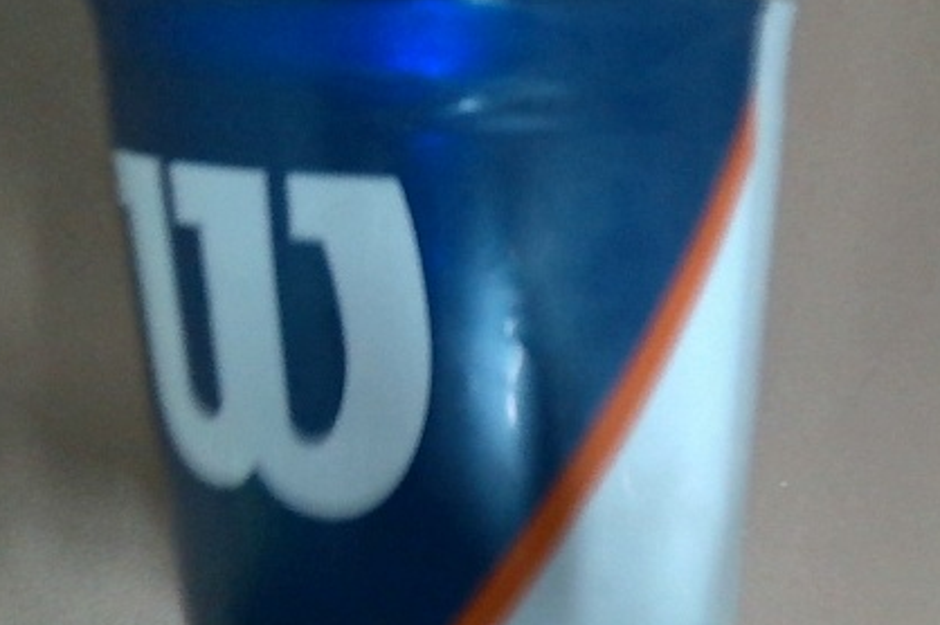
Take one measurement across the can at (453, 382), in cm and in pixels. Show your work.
Actual size ≈ 7.6 cm
Edge pixels: (149, 382), (754, 382)
Apparent size = 754 - 149 = 605 px
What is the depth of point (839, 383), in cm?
19.4
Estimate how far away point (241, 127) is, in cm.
8.5
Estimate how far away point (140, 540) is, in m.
0.166
